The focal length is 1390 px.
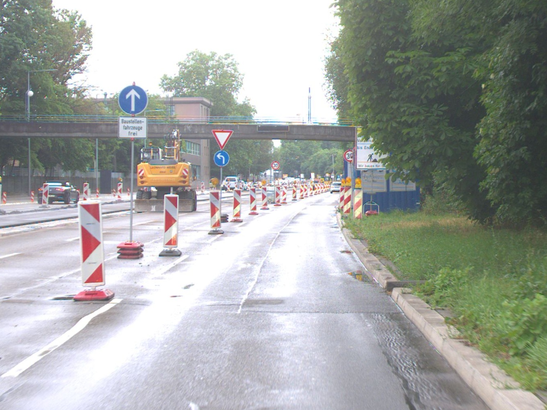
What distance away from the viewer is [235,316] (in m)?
15.8

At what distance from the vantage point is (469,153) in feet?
91.3

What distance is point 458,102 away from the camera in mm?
28630

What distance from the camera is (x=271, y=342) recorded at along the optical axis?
1315cm

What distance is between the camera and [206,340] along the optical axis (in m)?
13.2

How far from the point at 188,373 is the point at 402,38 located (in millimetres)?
17698

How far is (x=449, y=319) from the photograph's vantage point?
14110 millimetres

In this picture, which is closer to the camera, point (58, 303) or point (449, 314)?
point (449, 314)

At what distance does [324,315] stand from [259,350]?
11.4 feet

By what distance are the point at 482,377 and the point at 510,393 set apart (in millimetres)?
1108

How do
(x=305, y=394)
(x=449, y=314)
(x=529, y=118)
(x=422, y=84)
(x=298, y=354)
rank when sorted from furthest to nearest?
1. (x=422, y=84)
2. (x=529, y=118)
3. (x=449, y=314)
4. (x=298, y=354)
5. (x=305, y=394)

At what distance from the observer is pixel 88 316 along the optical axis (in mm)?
15303

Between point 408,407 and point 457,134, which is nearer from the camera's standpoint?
point 408,407

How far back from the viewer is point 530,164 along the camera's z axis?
2216 cm

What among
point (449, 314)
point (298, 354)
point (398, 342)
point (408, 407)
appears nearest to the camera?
point (408, 407)

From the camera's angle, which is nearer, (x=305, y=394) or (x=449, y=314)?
(x=305, y=394)

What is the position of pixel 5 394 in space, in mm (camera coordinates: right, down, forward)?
(-1896, 1334, 9915)

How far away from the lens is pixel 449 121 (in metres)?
28.0

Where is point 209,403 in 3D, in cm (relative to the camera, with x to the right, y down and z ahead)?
(-44, 136, 960)

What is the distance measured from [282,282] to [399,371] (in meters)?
9.43

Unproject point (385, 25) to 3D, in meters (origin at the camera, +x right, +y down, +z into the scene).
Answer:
(2.25, -3.59, 28.00)

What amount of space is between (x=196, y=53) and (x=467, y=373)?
58.4ft

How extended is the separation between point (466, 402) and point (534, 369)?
0.74m
